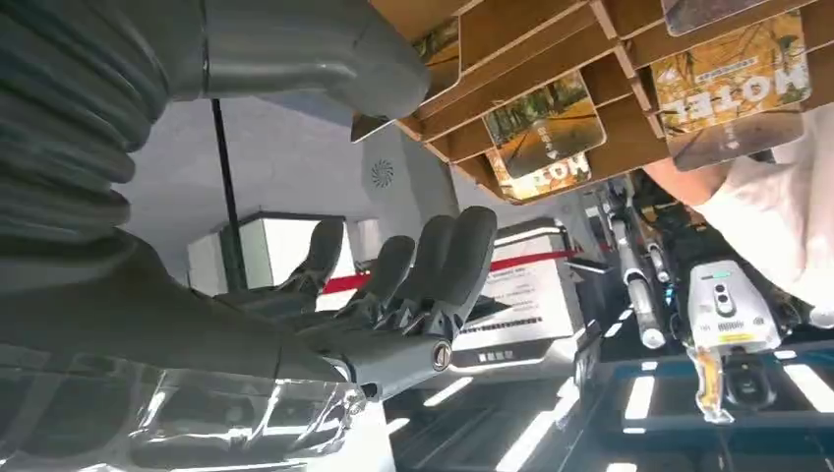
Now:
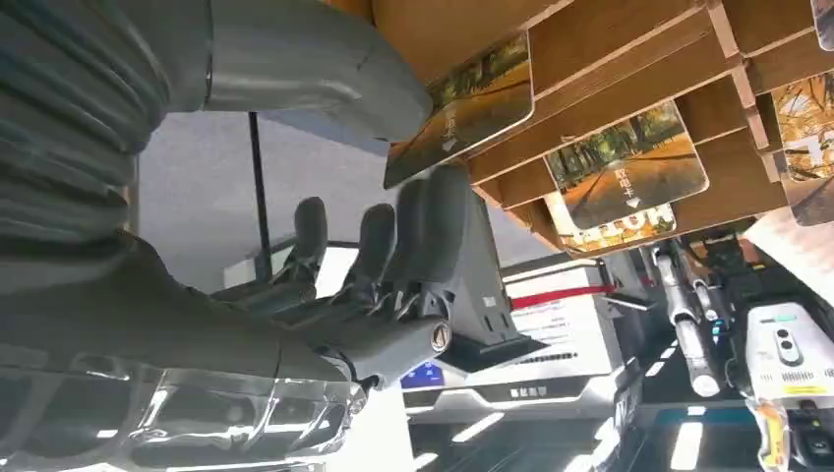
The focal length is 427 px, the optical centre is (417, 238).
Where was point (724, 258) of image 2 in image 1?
[671, 221]
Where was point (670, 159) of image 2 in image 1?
[578, 119]
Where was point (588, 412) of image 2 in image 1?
[551, 372]
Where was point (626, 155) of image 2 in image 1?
[546, 116]
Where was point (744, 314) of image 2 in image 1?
[687, 272]
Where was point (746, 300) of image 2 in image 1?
[690, 259]
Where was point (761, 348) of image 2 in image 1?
[701, 302]
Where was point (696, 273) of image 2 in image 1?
[649, 237]
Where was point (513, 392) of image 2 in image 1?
[481, 357]
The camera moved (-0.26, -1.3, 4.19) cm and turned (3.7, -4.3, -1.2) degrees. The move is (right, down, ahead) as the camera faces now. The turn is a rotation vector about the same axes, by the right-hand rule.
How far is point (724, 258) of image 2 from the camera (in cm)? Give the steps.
Same point in image 1: (671, 221)
Lens distortion: small
Corrected for the turn = (671, 221) rotated by (-3.7, 4.3, 1.2) degrees = (717, 254)
Disparity in x = 717 − 724 = -7 px, too small to triangulate
Depth ≈ 171.7 cm
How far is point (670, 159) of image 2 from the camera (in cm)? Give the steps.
Same point in image 1: (578, 119)
Lens distortion: small
Corrected for the turn = (578, 119) rotated by (-3.7, 4.3, 1.2) degrees = (615, 149)
Disparity in x = 615 − 670 = -55 px
Pixels from centre = 615 − 417 = 198 px
Depth = (focal length × move right − pixels from centre × move ahead) / disparity = (427 × (-0.26) − 198 × 4.19) / (-55) = (-111.02 − 829.62) / (-55) = -940.64 / (-55) = 17.1 cm
